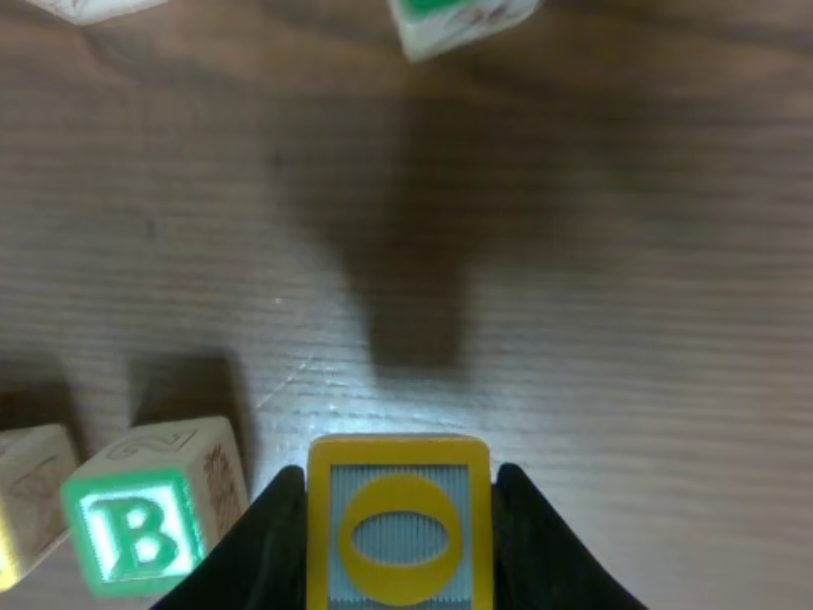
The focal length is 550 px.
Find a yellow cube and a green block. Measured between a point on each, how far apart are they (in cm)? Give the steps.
Yellow cube: at (402, 527), depth ≈ 8.4 cm
Green block: at (134, 524), depth ≈ 12.4 cm
Difference across the image ≈ 6.2 cm
Depth difference = 12.4 − 8.4 = 4.0 cm
Total distance = √(difference across the image² + depth difference²) = √(6.2² + 4.0²) = 7.4 cm
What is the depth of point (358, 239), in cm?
14.0
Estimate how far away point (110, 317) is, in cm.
14.9
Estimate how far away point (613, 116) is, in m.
0.131
